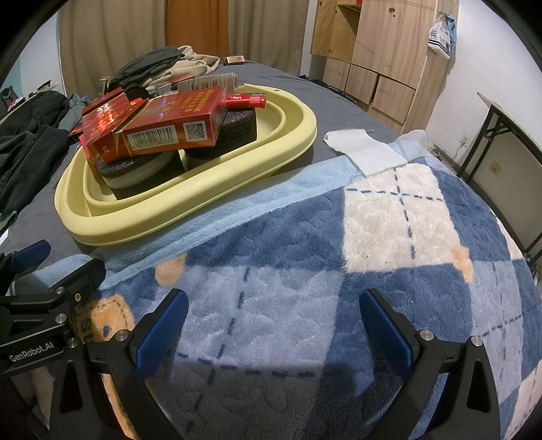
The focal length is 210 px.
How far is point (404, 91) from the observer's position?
1.019 metres

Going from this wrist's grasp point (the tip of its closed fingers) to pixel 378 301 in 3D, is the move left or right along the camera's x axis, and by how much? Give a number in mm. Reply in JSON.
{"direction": "right", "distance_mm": 47}

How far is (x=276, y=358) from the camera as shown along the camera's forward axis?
0.083m

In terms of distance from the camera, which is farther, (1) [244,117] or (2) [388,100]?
(2) [388,100]

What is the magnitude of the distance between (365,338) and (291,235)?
0.231 ft

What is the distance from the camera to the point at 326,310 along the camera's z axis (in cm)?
9.6

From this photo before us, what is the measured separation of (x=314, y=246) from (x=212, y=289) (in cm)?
6.0

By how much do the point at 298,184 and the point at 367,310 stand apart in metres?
0.097

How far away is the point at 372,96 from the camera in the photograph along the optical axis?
1.295 metres

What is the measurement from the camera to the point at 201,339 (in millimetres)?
87

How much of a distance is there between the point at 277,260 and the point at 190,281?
0.049 metres

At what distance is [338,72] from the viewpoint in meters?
1.447

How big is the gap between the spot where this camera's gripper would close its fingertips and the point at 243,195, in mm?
66

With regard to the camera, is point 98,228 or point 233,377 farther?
point 98,228

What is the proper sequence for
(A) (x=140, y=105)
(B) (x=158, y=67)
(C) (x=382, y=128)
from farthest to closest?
(B) (x=158, y=67) → (C) (x=382, y=128) → (A) (x=140, y=105)

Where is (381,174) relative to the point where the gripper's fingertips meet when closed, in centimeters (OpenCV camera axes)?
(9.2, -8.6, 3.0)

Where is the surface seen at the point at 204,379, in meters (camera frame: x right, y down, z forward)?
(-0.030, 0.066, 0.075)

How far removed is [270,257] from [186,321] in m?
0.056

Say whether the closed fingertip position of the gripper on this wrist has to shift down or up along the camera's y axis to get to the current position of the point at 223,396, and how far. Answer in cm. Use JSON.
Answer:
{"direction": "down", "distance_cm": 3.5}

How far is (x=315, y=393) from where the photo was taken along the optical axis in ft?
0.237

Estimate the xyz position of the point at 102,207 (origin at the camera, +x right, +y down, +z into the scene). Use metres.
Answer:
(-0.122, -0.018, 0.115)

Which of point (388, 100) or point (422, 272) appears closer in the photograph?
point (422, 272)

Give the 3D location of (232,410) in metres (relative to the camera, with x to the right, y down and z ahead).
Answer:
(-0.017, 0.077, 0.067)

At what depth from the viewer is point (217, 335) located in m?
0.089

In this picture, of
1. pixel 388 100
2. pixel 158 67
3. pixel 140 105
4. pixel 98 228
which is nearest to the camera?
pixel 98 228

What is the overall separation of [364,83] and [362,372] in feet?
6.228

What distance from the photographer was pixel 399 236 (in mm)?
121
